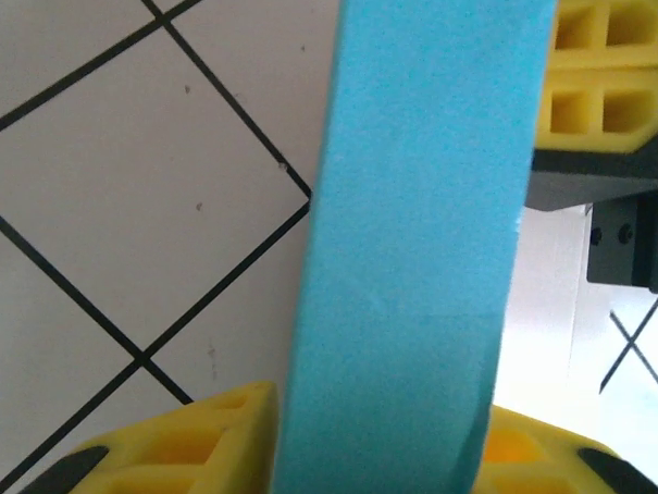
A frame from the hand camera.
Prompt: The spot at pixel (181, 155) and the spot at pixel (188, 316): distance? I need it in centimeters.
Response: 6.8 cm.

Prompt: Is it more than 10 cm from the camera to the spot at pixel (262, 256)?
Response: Yes.

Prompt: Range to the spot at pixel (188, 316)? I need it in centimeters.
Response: 18.0 cm.

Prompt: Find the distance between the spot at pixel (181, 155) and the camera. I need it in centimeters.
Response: 18.1 cm.

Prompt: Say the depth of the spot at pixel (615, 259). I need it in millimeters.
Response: 142 mm.

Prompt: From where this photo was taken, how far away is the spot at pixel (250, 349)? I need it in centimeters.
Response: 18.8 cm.

